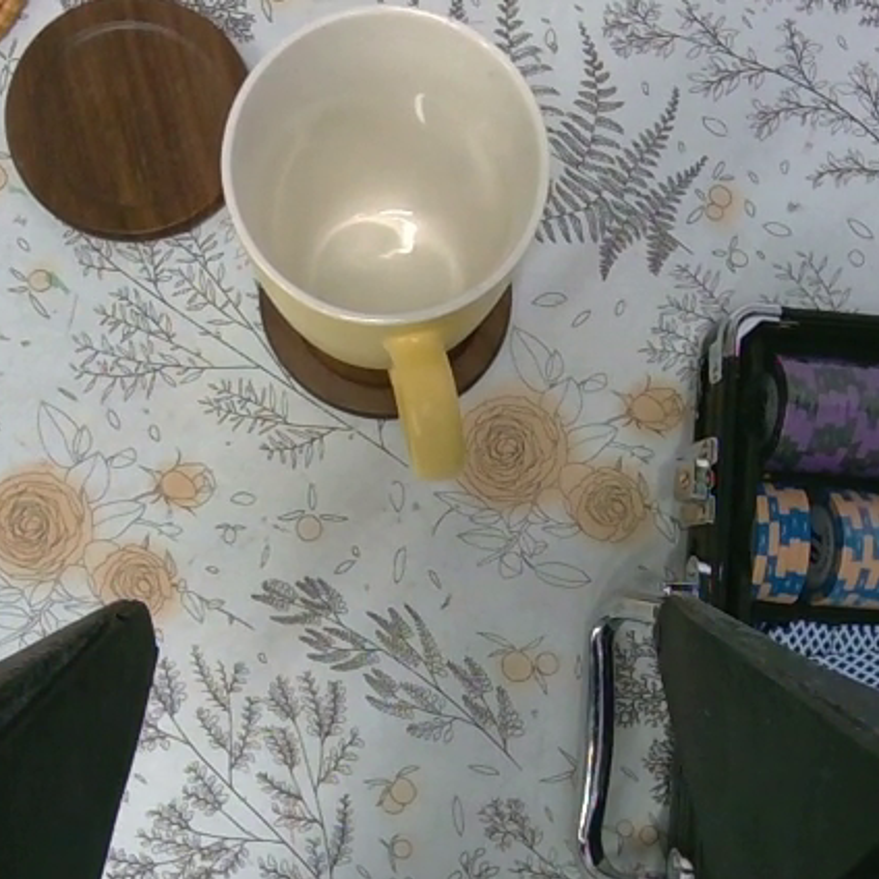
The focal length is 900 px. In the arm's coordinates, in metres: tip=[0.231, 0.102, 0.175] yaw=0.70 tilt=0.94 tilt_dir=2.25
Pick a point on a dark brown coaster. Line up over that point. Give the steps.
Dark brown coaster: pixel (127, 71)
Going straight down, the gripper lands at: (395, 590)
Offset right in the image ≈ -0.096 m
Offset up in the image ≈ 0.187 m
Image right, in the arm's axes = (cos(yaw), sin(yaw)) = (cos(0.70), sin(0.70)) = (0.765, 0.644)
Image up, in the arm's axes = (-sin(yaw), cos(yaw)) = (-0.644, 0.765)
Move = offset right * image right + offset up * image up = -0.096 * (0.765, 0.644) + 0.187 * (-0.644, 0.765) = (-0.194, 0.081) m
New position = tip + move = (0.231, 0.102) + (-0.194, 0.081) = (0.037, 0.183) m
Length of the move = sqrt((-0.194)^2 + 0.081^2) = 0.210 m
Already lined up (within 0.02 m)? 0.210 >= 0.02, so no
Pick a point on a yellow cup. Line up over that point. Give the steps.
Yellow cup: pixel (384, 139)
Going straight down, the gripper lands at: (395, 590)
Offset right in the image ≈ -0.003 m
Offset up in the image ≈ 0.136 m
Image right, in the arm's axes = (cos(yaw), sin(yaw)) = (cos(0.70), sin(0.70)) = (0.765, 0.644)
Image up, in the arm's axes = (-sin(yaw), cos(yaw)) = (-0.644, 0.765)
Move = offset right * image right + offset up * image up = -0.003 * (0.765, 0.644) + 0.136 * (-0.644, 0.765) = (-0.090, 0.102) m
New position = tip + move = (0.231, 0.102) + (-0.090, 0.102) = (0.141, 0.204) m
Length of the move = sqrt((-0.090)^2 + 0.102^2) = 0.136 m
Already lined up (within 0.02 m)? 0.136 >= 0.02, so no
